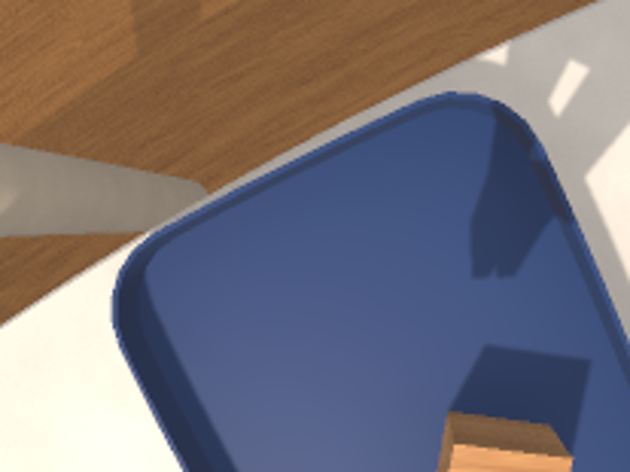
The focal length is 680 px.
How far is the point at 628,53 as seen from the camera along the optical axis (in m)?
0.250

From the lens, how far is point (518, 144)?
0.254 meters

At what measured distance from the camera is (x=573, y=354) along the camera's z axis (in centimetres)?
25.1

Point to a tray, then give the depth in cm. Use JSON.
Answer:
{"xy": [363, 373], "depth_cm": 26.3}

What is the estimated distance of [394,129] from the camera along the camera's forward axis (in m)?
0.260

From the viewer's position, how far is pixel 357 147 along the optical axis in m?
0.262

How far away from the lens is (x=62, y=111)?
4.076ft
